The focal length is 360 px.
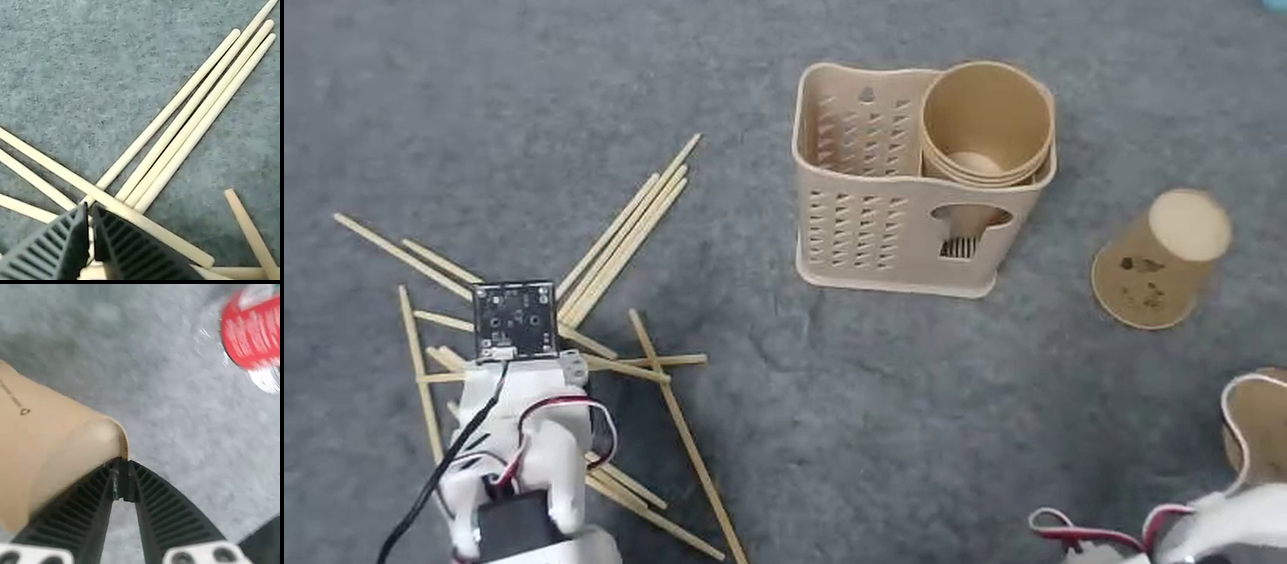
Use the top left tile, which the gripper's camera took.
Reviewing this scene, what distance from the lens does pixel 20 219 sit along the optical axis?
16.9cm

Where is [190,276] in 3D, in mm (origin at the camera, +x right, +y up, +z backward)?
(13, -35, -92)

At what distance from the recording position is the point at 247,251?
0.161m

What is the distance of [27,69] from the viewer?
212mm

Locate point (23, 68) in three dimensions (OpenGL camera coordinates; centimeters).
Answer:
(-6.9, 4.3, -21.2)

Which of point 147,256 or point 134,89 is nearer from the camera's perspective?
point 147,256

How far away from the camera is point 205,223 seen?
16.7 centimetres

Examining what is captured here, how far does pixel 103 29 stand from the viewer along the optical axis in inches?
8.72

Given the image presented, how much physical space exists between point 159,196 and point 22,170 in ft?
0.226

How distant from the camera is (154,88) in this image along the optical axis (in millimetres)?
199

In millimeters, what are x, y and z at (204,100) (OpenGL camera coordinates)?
(33, 21, -192)

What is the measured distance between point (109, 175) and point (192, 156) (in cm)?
4.2

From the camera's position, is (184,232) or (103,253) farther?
(184,232)

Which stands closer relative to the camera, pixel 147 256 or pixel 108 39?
pixel 147 256

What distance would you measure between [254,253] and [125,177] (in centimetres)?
6.6

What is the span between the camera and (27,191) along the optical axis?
17.4 cm

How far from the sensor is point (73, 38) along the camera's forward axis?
0.720 feet

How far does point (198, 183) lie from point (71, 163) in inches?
2.48

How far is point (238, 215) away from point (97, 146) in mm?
75

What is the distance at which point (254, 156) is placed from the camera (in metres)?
0.180

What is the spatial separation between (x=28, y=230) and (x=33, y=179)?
0.97 inches
